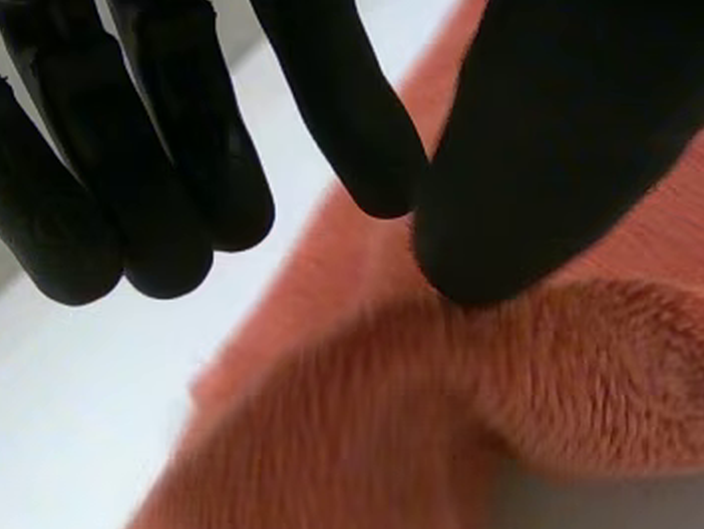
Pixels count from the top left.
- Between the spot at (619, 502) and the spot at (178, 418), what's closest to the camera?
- The spot at (619, 502).
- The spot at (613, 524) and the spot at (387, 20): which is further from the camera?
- The spot at (387, 20).
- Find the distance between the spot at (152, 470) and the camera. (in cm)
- 26.1 cm.
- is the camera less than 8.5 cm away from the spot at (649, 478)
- No.
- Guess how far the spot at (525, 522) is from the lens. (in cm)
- 16.1 cm.
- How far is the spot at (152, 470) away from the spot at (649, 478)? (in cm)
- 16.8 cm.
